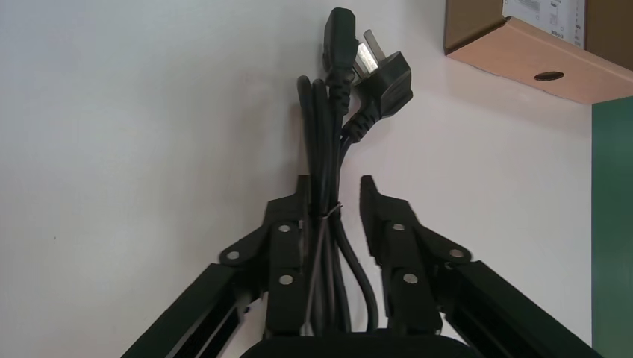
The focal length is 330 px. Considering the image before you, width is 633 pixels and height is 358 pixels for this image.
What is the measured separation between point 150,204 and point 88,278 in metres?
0.044

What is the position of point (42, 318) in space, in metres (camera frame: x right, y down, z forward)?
(-0.127, 0.063, 0.148)

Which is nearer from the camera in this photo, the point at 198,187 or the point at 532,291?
the point at 198,187

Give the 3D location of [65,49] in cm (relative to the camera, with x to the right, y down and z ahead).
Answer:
(-12.4, -6.5, 15.8)

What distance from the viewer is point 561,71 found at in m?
0.250

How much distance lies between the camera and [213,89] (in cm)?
18.9

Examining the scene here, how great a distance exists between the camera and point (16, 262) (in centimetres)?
14.5

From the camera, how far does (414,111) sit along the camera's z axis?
0.241 meters

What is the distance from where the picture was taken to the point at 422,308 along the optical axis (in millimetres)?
76

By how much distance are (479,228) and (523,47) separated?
0.443 feet

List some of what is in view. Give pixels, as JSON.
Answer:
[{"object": "cable", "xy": [325, 127]}]

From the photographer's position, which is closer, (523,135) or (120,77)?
(120,77)

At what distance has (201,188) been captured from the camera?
181 mm

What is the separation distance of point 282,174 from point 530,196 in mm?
226

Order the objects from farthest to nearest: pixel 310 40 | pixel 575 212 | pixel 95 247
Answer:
1. pixel 575 212
2. pixel 310 40
3. pixel 95 247

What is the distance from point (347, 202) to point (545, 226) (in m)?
0.205

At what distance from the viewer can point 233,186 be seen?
0.620 ft

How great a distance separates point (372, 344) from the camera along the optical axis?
6.3cm
